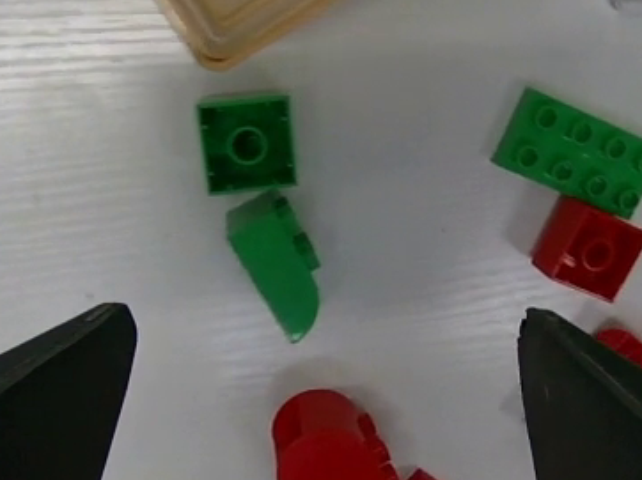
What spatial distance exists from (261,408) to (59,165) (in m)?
0.126

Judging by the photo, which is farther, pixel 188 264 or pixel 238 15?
pixel 188 264

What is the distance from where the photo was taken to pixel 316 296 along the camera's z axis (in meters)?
0.246

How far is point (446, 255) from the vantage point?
0.926 feet

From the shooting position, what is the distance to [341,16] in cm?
24.9

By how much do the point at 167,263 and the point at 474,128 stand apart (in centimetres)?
12.9

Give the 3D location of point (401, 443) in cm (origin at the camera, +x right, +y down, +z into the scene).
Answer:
(3.6, 9.0, 30.7)

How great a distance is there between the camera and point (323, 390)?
0.294 metres

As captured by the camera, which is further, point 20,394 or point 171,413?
point 171,413

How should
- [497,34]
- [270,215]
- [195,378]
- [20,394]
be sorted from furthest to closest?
[195,378] > [497,34] > [270,215] > [20,394]

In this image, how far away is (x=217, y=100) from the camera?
0.769 ft

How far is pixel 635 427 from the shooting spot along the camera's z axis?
82mm

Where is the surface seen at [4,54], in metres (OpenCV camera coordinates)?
(-0.107, -0.063, 0.239)

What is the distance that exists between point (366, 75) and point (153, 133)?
8.0 cm

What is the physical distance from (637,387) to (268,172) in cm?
16.5

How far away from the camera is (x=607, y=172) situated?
26.9cm

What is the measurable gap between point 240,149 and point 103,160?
5.3 cm

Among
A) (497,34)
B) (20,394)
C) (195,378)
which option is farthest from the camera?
(195,378)

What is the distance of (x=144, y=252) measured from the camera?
266mm

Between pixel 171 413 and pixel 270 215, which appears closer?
pixel 270 215

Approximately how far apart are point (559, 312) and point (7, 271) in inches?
8.78

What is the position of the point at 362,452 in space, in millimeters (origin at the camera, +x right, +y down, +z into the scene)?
(16, 82, 268)

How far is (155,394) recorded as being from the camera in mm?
284
